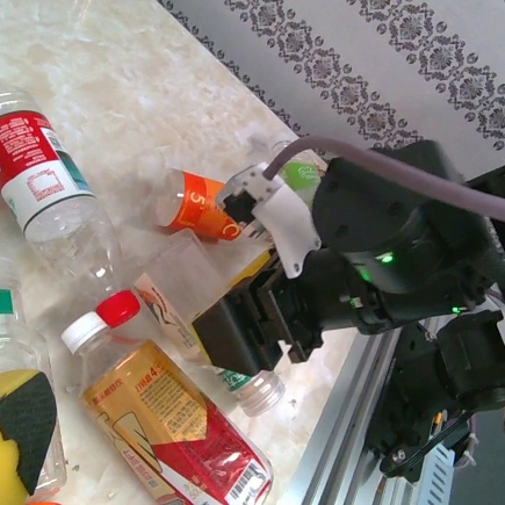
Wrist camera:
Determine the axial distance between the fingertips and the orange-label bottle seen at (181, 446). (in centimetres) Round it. 14 cm
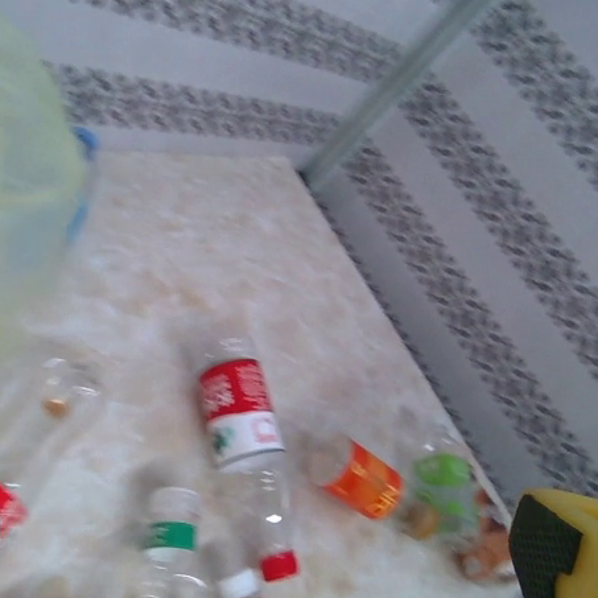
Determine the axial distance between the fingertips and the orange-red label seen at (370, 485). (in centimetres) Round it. 32 cm
